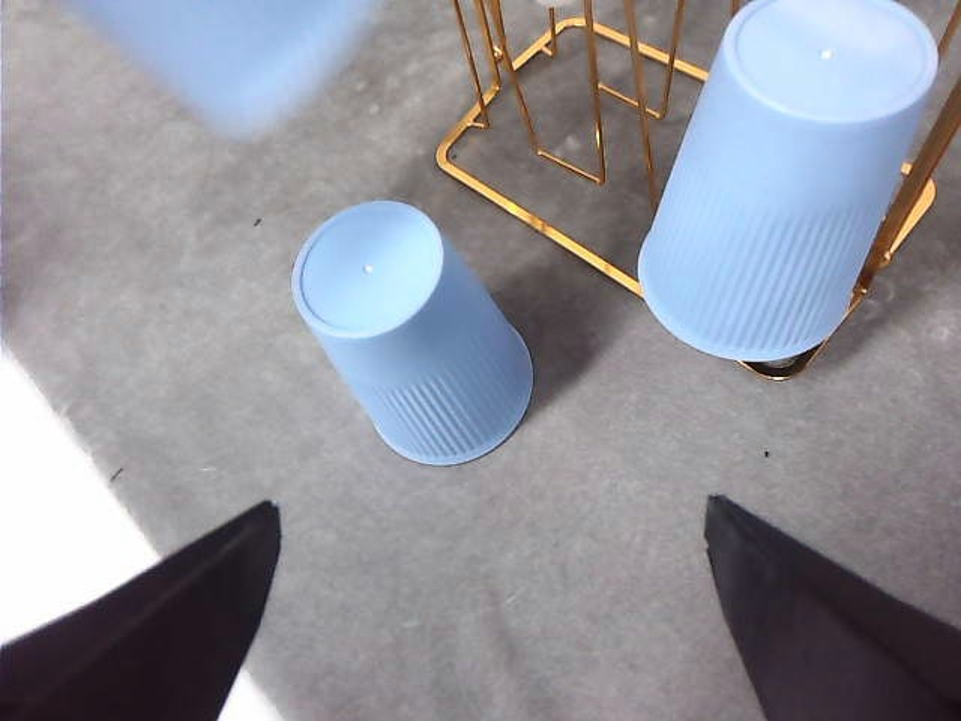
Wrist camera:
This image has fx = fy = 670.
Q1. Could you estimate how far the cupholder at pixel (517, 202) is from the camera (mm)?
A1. 364

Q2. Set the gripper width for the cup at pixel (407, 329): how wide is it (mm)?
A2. 65

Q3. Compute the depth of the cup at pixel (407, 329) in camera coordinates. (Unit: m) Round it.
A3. 0.23

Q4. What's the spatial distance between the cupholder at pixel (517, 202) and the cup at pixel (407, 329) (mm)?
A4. 161

